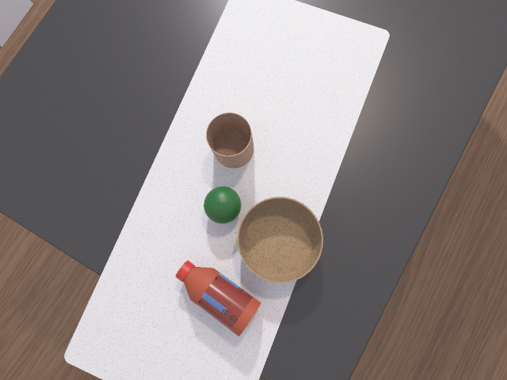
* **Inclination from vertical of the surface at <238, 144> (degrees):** 90
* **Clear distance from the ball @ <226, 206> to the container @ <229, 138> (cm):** 3.6
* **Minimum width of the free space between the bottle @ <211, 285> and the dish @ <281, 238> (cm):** 3.0
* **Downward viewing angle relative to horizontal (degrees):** 80
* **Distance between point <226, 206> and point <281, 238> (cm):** 10.3
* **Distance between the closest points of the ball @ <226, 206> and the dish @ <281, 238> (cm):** 1.1
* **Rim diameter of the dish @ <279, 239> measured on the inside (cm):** 11.8
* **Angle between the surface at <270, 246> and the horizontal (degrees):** 0
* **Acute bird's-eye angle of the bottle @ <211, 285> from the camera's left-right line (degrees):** 35
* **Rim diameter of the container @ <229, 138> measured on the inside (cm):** 6.4
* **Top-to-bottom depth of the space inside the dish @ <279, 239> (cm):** 4.1
